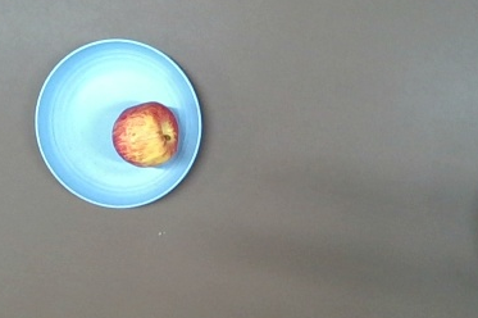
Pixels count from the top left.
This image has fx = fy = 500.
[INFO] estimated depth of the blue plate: 23.9 inches
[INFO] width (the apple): 2.9 inches
